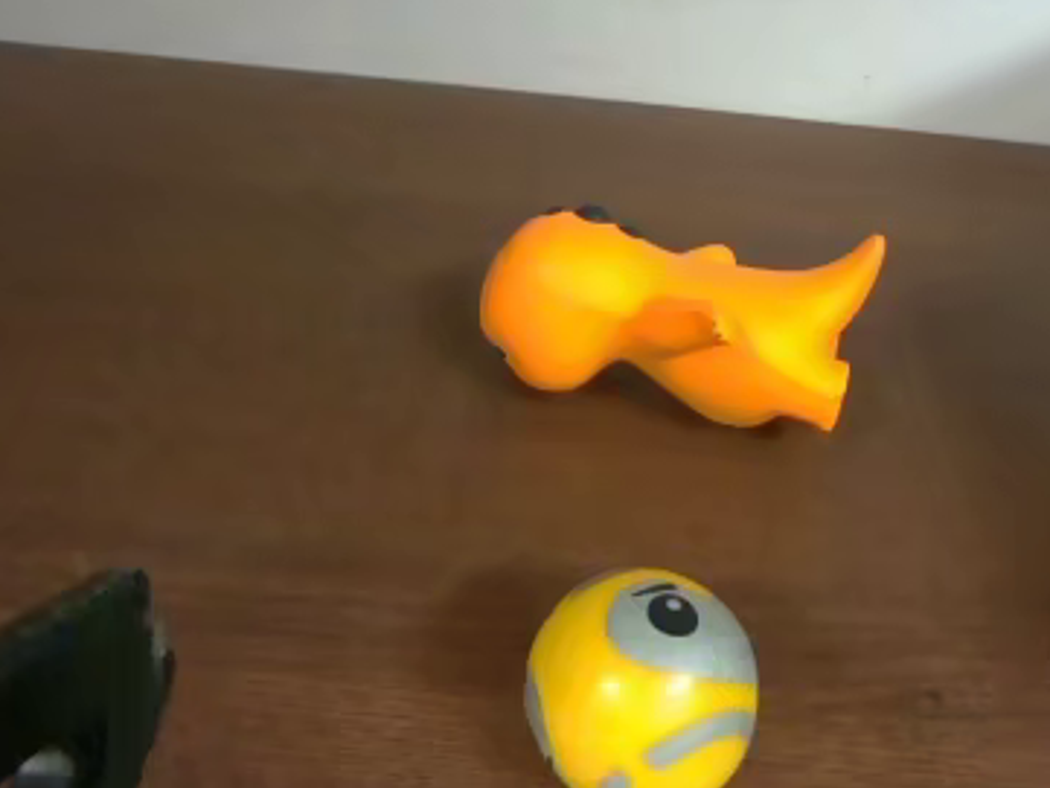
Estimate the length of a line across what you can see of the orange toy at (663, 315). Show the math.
True size ≈ 12.8 cm
Opposite edges: (484, 297), (840, 334)
Apparent size = √((840 - 484)² + (334 - 297)²) = 358 px
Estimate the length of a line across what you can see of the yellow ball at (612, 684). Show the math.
True size ≈ 5.5 cm
Opposite edges: (527, 684), (754, 684)
Apparent size = 754 - 527 = 227 px
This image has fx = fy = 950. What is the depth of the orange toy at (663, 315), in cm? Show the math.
Distance from the camera = focal length × true size / apparent size = 950 × 12.8 / 358 = 34.0 cm
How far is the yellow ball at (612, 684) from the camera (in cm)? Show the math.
Distance from the camera = focal length × true size / apparent size = 950 × 5.5 / 227 = 23.0 cm
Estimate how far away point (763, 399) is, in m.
0.33
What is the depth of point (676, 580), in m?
0.24
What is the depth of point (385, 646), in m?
0.27
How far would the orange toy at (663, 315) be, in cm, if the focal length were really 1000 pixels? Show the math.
Distance from the camera = focal length × true size / apparent size = 1000 × 12.8 / 358 = 35.8 cm
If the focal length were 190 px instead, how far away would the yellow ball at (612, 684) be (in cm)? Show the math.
Distance from the camera = focal length × true size / apparent size = 190 × 5.5 / 227 = 4.6 cm
